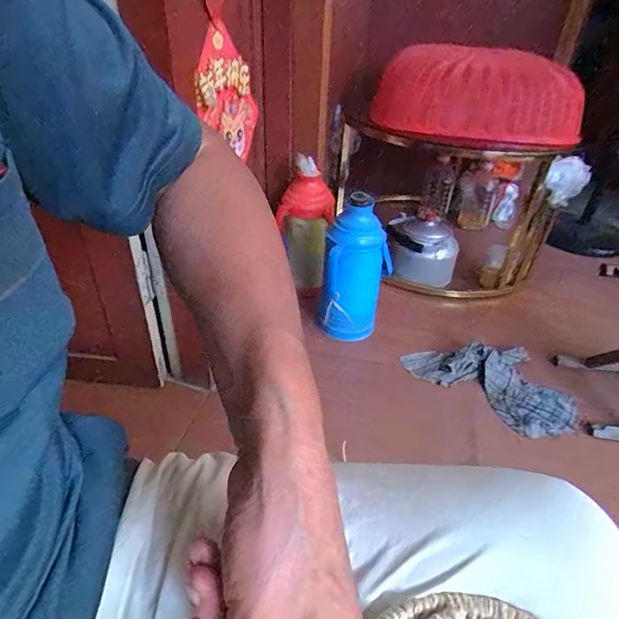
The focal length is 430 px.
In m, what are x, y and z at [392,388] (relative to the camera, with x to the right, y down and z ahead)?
(0.213, 0.202, 1.108)

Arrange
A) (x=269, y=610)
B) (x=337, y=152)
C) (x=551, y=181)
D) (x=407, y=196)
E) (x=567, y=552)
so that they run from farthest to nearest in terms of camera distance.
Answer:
(x=407, y=196), (x=337, y=152), (x=551, y=181), (x=567, y=552), (x=269, y=610)

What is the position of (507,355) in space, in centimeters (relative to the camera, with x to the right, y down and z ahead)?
(50.8, 11.7, 110.9)

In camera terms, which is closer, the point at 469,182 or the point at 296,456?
the point at 296,456

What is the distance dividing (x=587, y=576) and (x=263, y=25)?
1166 millimetres

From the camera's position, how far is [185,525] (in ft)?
0.994

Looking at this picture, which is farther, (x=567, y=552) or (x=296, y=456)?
(x=567, y=552)

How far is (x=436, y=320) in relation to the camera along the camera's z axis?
4.161ft

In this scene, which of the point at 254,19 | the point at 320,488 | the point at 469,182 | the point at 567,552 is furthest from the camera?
the point at 469,182

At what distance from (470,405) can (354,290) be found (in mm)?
386

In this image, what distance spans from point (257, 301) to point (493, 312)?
1208 mm

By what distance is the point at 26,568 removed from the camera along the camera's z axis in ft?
0.742

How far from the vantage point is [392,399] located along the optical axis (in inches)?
43.34

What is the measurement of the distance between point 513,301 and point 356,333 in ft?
1.839

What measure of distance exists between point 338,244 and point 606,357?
2.273ft

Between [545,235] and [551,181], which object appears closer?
[551,181]

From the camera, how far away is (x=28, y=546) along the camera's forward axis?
0.230m

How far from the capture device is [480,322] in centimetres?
126.7

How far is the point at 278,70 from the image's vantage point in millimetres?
1059

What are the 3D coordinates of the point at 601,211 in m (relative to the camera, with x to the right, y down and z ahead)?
(1.459, -0.489, 2.163)

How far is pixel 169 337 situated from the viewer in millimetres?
954

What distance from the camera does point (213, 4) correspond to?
78.3 cm

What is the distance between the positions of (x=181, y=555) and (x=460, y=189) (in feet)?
5.855
